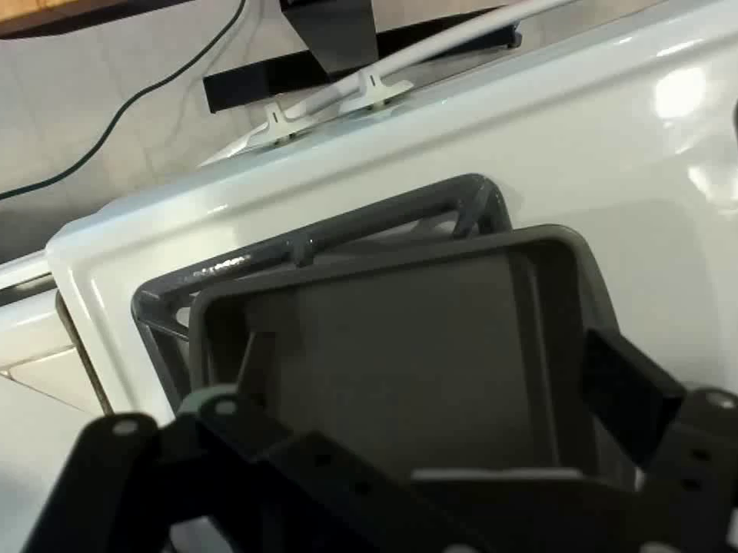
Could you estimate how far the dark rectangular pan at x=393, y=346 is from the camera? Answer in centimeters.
The depth is 37.7 cm.
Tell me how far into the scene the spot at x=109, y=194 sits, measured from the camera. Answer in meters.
About 1.230 m.
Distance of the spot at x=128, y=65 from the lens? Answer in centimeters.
It's about 116.2 cm away.
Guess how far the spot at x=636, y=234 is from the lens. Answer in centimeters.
Roughly 38.9 cm.
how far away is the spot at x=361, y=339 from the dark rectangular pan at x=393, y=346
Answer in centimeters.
Around 2.1 cm, point to point.
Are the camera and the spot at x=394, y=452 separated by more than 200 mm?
yes
